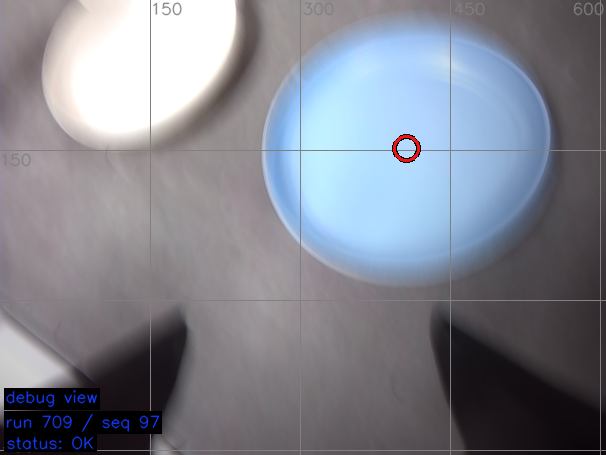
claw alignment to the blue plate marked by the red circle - Right 0.073 metres, up 0.010 metres.
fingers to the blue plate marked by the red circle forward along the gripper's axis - 0.220 metres.
